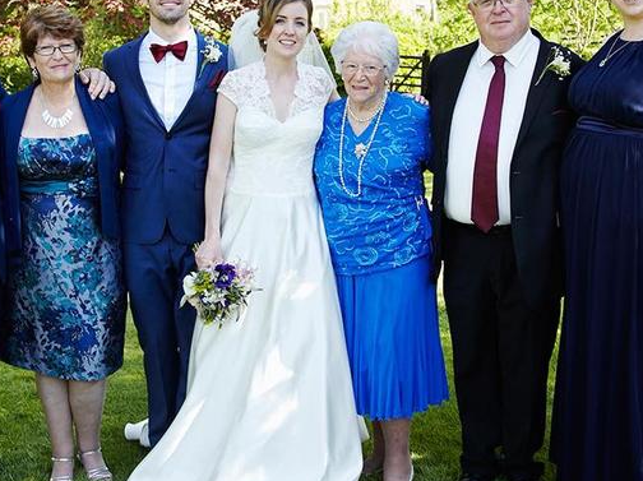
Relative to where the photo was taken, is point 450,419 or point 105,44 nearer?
point 450,419

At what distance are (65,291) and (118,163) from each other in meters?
0.63

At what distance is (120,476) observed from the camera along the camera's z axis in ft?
15.5

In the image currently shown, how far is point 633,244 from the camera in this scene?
3908mm

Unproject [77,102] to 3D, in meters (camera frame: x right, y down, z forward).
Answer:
(-1.10, -0.62, 4.30)

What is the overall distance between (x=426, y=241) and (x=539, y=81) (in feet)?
2.83

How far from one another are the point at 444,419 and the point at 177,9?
2756 mm

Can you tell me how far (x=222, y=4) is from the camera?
10.7m

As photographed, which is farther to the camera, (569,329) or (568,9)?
(568,9)

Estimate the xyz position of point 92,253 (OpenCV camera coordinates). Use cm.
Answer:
(-104, 6, 433)

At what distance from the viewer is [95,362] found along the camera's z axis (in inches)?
174

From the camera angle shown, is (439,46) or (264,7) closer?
(264,7)

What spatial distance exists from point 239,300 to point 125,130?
0.98m

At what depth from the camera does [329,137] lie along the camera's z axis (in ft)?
14.4

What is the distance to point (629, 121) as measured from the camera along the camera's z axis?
12.7ft

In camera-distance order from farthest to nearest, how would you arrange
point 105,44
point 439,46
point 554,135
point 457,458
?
point 439,46, point 105,44, point 457,458, point 554,135

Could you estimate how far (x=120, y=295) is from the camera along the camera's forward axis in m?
4.49

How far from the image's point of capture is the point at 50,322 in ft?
14.3

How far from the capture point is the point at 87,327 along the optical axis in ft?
14.4

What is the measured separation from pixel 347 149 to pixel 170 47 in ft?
3.28

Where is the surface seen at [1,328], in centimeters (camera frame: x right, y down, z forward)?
(-150, 41, 447)

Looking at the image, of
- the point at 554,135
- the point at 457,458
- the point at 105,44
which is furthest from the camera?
the point at 105,44

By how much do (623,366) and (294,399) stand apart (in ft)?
4.68
